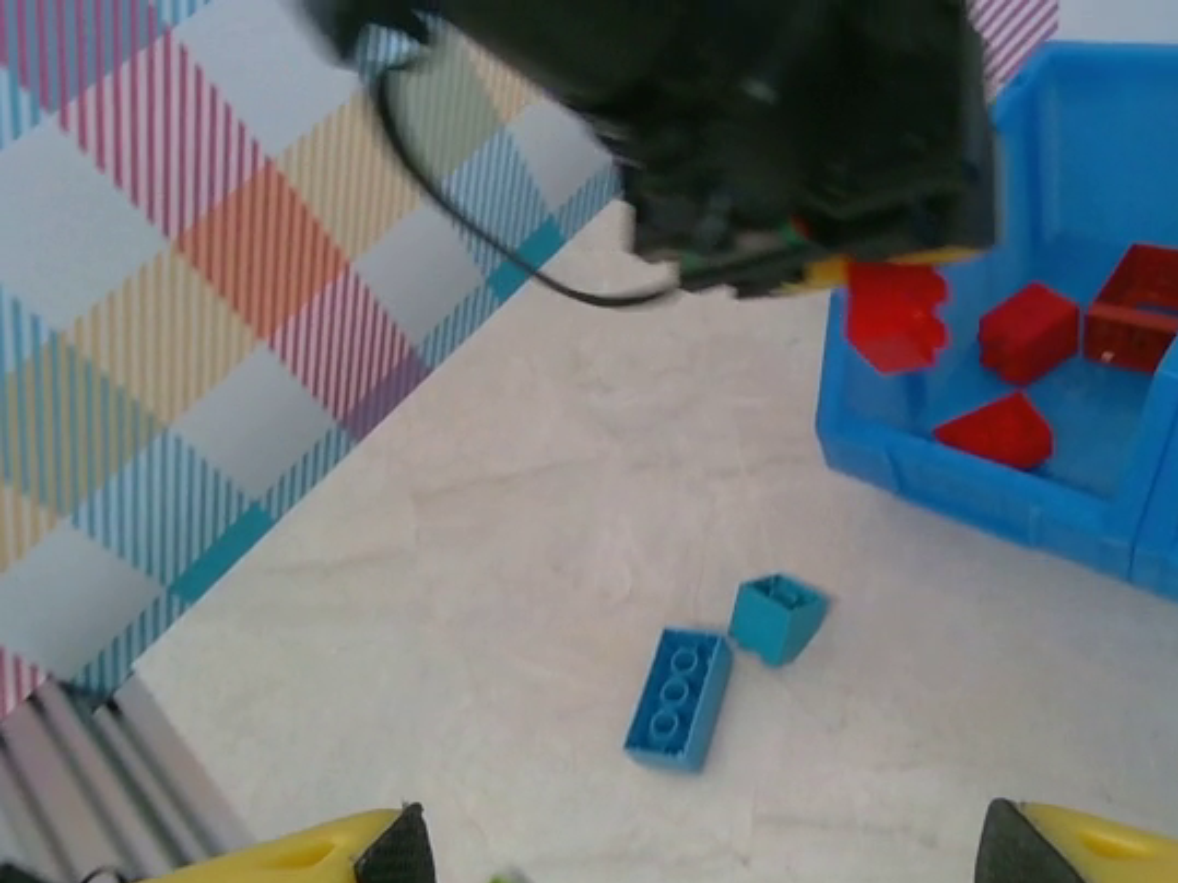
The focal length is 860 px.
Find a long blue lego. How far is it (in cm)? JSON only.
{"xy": [687, 683], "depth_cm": 40.3}
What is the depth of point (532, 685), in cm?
45.3
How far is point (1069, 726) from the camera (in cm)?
35.1
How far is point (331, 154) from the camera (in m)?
0.599
